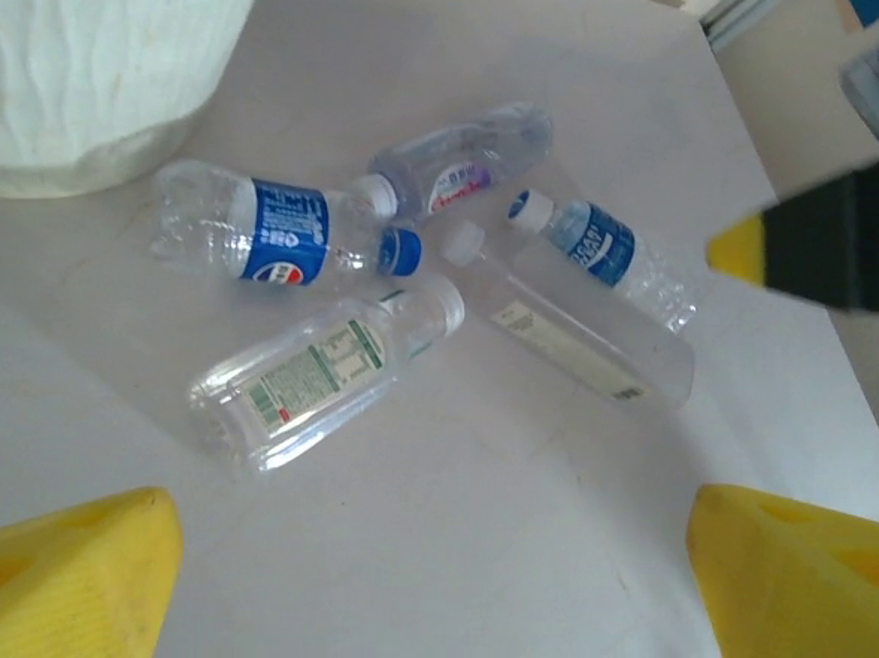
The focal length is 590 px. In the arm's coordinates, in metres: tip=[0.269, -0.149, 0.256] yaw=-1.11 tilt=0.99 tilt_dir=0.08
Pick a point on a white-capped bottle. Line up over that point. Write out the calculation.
White-capped bottle: at (270, 400)
Going straight down, the gripper lands at: (190, 559)
Offset right in the image ≈ 0.016 m
Offset up in the image ≈ 0.067 m
Image right, in the arm's axes = (cos(yaw), sin(yaw)) = (cos(-1.11), sin(-1.11)) = (0.445, -0.896)
Image up, in the arm's axes = (-sin(yaw), cos(yaw)) = (0.896, 0.445)
Move = offset right × image right + offset up × image up = 0.016 × (0.445, -0.896) + 0.067 × (0.896, 0.445) = (0.067, 0.015) m
New position = tip + move = (0.269, -0.149) + (0.067, 0.015) = (0.336, -0.134) m
Length of the move = √(0.067² + 0.015²) = 0.069 m
Lined up to begin with (within 0.02 m)? 0.069 ≥ 0.02, so no
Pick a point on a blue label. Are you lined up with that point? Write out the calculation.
Blue label: at (291, 236)
Going straight down, the gripper lands at: (190, 559)
Offset right in the image ≈ 0.018 m
Offset up in the image ≈ 0.156 m
Image right, in the arm's axes = (cos(yaw), sin(yaw)) = (cos(-1.11), sin(-1.11)) = (0.445, -0.896)
Image up, in the arm's axes = (-sin(yaw), cos(yaw)) = (0.896, 0.445)
Move = offset right × image right + offset up × image up = 0.018 × (0.445, -0.896) + 0.156 × (0.896, 0.445) = (0.148, 0.053) m
New position = tip + move = (0.269, -0.149) + (0.148, 0.053) = (0.417, -0.096) m
Length of the move = √(0.148² + 0.053²) = 0.157 m
Lined up (within 0.02 m)? 0.157 ≥ 0.02, so no
